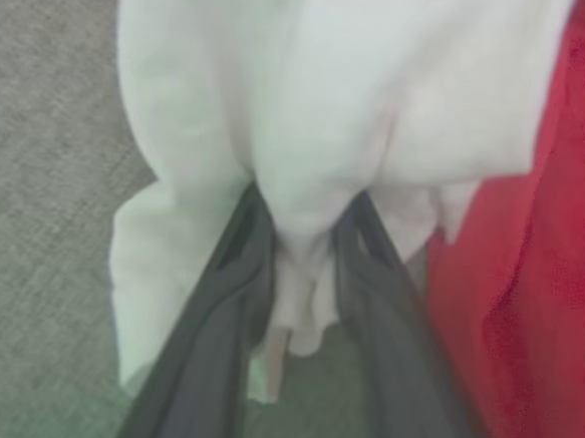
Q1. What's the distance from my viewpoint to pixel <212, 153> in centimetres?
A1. It's roughly 8.7 centimetres from the lens.

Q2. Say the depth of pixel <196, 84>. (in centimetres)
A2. About 8.0 centimetres from the camera.

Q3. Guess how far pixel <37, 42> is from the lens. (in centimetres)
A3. It's about 9.7 centimetres away.

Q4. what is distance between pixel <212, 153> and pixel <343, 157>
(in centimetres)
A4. About 2.4 centimetres.

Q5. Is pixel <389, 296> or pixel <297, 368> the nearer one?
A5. Going with pixel <389, 296>.

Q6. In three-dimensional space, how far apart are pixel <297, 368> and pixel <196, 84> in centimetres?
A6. About 5.8 centimetres apart.

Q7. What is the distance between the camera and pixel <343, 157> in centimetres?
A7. It's roughly 7.8 centimetres from the lens.

